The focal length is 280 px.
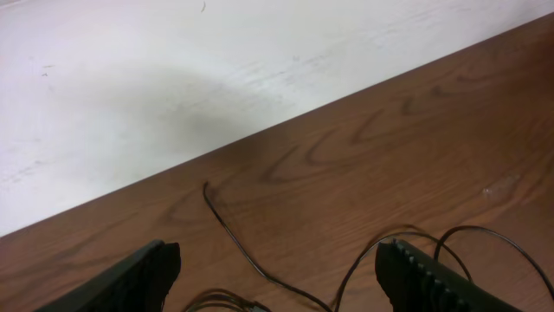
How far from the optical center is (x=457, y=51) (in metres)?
0.681

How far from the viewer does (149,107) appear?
424mm

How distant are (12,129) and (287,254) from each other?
0.429m

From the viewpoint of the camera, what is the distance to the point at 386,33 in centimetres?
51.9

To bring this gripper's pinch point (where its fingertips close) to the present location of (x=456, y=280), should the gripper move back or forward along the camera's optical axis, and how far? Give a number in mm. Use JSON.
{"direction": "back", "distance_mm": 30}

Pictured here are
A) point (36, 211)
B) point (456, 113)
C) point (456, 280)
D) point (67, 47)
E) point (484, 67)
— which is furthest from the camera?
point (484, 67)

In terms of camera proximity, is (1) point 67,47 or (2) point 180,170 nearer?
(1) point 67,47

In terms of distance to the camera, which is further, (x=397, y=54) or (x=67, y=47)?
(x=397, y=54)

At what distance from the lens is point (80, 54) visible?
0.321 metres

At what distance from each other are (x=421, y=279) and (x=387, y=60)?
598 millimetres

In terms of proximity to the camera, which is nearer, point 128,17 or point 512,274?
point 128,17

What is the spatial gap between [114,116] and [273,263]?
33.8 cm

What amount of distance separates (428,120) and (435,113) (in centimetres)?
2.5

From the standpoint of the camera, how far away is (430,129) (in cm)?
57.8

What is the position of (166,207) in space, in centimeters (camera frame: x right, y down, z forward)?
(-21.2, 9.6, 52.9)

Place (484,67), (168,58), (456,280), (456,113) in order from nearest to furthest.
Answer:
1. (456,280)
2. (168,58)
3. (456,113)
4. (484,67)

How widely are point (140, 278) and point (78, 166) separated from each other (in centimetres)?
48.5

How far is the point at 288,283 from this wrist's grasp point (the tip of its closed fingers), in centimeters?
39.8

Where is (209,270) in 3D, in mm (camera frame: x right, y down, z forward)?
(-117, 192, 471)

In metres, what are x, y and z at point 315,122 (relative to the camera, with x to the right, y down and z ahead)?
(0.078, -0.072, 0.603)

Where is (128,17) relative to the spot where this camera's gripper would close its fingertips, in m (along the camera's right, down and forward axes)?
(-0.167, -0.189, 0.216)

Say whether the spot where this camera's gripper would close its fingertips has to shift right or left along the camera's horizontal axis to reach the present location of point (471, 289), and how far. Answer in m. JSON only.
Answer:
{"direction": "right", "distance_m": 0.044}

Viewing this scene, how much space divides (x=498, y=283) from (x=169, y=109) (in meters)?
0.586

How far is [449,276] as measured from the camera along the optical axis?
6.7cm

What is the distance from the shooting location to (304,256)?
0.473 metres

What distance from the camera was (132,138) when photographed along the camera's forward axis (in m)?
0.461

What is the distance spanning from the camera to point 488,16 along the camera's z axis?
619 mm
